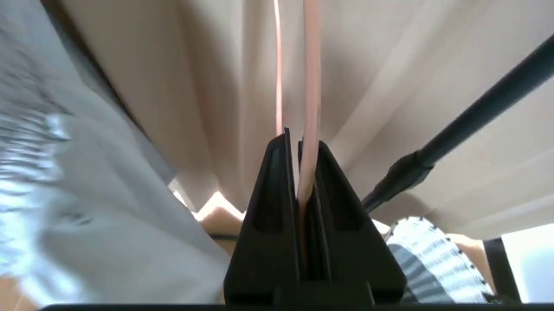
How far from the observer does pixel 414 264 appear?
78.9cm

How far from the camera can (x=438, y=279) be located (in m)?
0.728

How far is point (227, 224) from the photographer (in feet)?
3.334

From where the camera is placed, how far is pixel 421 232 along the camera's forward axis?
0.723 m
